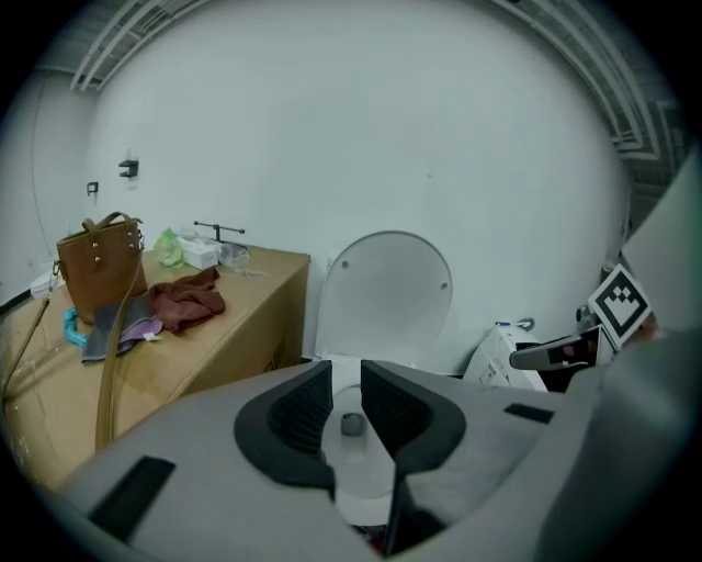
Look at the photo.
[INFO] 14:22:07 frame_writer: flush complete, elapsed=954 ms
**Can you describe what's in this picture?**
A gripper's dark fingers are in front of a white toilet with its lid up, with a brown bag and some cloths on a cardboard box to the left and a black-and-white square marker on the right.

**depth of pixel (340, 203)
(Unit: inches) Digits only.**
22.3

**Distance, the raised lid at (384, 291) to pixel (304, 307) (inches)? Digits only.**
15.8

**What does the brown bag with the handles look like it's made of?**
It looks like it's made of leather or something similar.

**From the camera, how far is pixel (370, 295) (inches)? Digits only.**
17.2

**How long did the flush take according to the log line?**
954 ms

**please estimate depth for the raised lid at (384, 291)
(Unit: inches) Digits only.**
17.1

